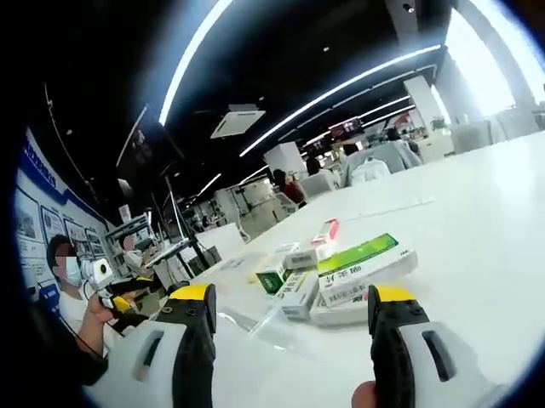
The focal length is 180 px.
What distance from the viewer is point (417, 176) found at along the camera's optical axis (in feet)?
2.06

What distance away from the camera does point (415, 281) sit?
0.598 ft

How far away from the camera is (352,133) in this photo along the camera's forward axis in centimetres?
313.2

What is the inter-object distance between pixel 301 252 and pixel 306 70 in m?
3.52

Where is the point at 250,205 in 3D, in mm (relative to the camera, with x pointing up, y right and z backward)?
(52, -1125, -4914)

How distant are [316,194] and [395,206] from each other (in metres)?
2.08

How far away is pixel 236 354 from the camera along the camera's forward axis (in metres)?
0.18

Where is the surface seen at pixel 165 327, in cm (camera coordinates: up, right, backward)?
(-5.4, -5.6, -5.2)

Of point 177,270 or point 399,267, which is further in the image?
point 177,270

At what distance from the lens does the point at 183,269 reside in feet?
5.00

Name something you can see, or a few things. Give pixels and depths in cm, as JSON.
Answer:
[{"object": "largest green-and-white box", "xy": [362, 265], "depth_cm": 19.0}, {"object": "medicine boxes", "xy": [341, 272], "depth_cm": 19.8}]

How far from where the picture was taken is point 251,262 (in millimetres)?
492

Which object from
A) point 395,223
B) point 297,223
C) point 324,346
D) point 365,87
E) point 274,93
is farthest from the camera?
point 365,87

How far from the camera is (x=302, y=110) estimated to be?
3870mm

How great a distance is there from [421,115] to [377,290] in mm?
5919

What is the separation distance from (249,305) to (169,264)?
1660 mm

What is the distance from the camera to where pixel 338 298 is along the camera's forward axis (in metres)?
0.18

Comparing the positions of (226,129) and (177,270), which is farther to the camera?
(226,129)
